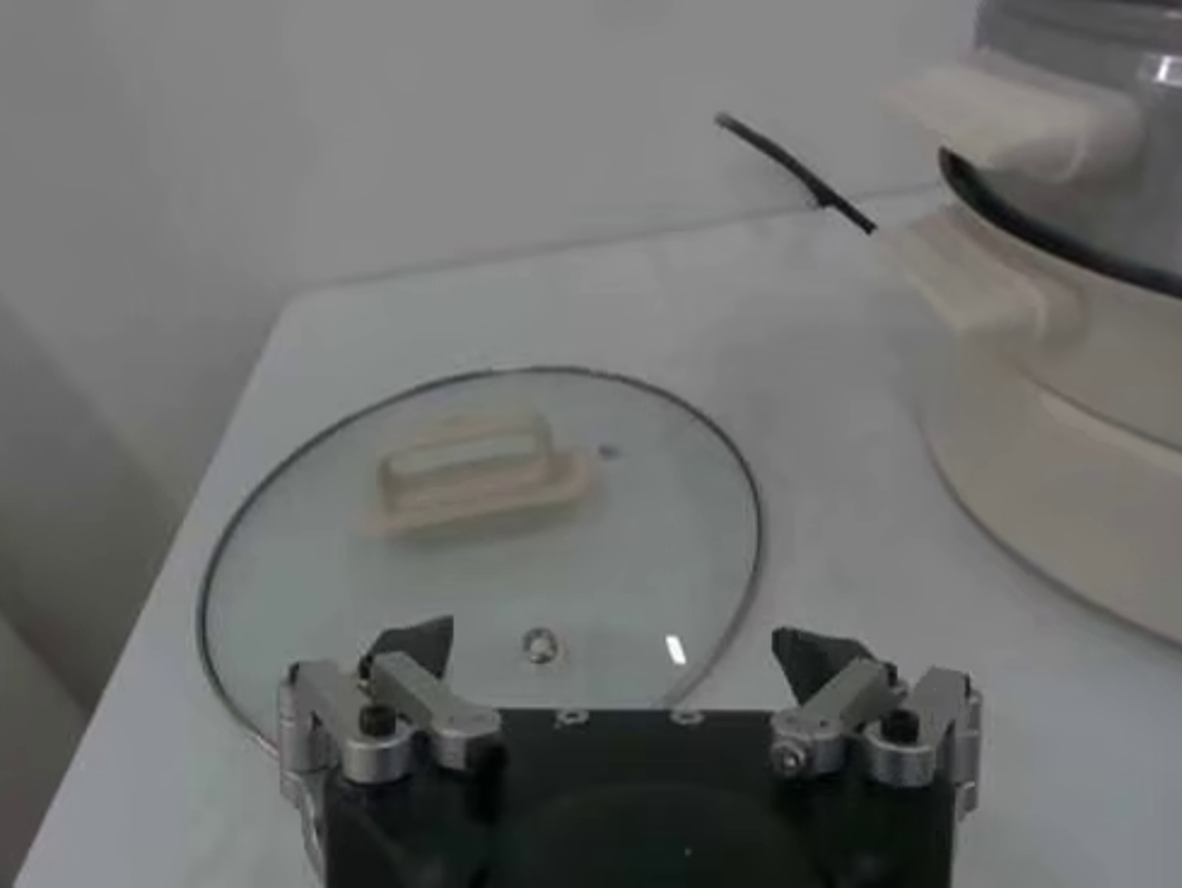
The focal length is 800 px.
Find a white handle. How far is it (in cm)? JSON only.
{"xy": [1038, 124], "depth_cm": 23.0}
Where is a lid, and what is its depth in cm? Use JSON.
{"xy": [529, 503], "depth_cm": 37.1}
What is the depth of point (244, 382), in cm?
69.8
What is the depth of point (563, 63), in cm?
57.0
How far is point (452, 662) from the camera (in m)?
0.339
